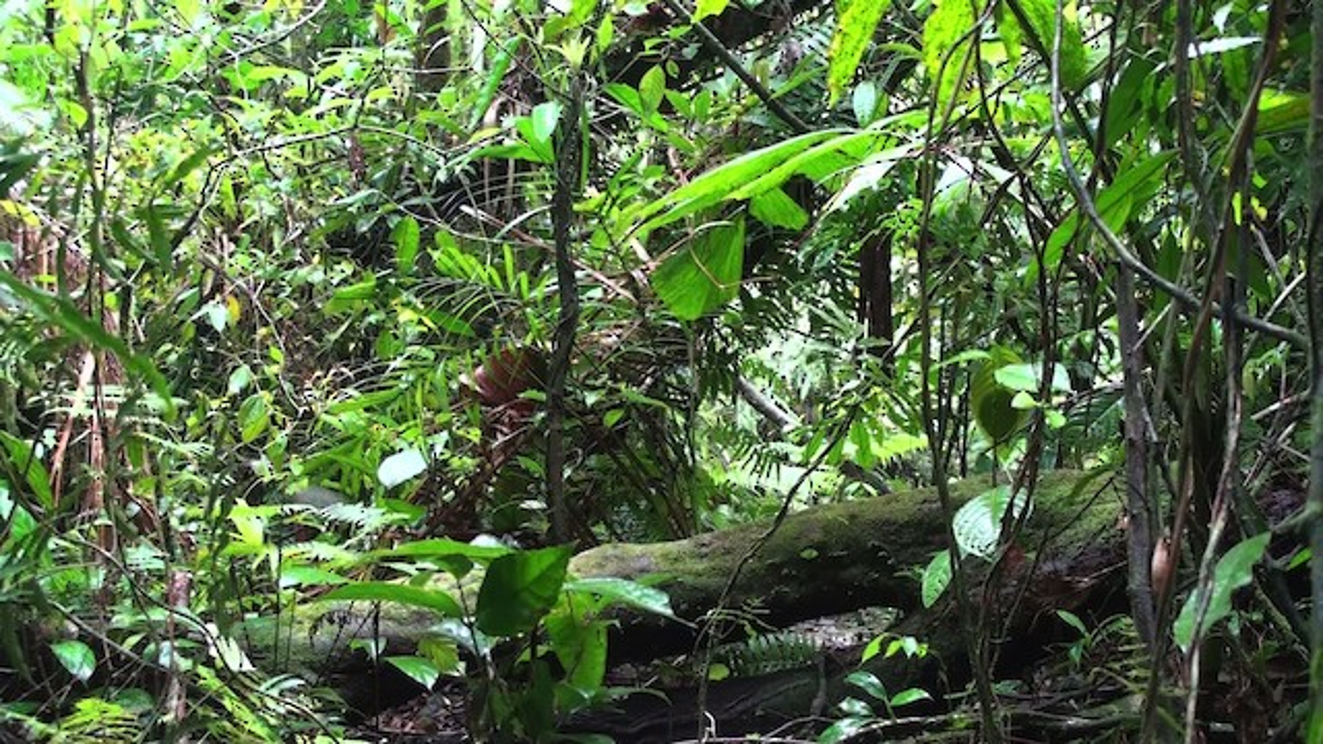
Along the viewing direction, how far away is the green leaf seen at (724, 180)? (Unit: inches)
Roughly 146.0 in.
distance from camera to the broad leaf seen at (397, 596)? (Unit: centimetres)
432.5 cm.
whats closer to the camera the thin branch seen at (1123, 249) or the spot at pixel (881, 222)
The nearer one is the thin branch seen at (1123, 249).
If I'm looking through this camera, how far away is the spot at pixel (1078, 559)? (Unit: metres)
Around 5.769 m.
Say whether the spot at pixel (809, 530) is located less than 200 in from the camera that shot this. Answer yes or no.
No
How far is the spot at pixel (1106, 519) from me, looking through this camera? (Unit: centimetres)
It's about 586.8 cm away.
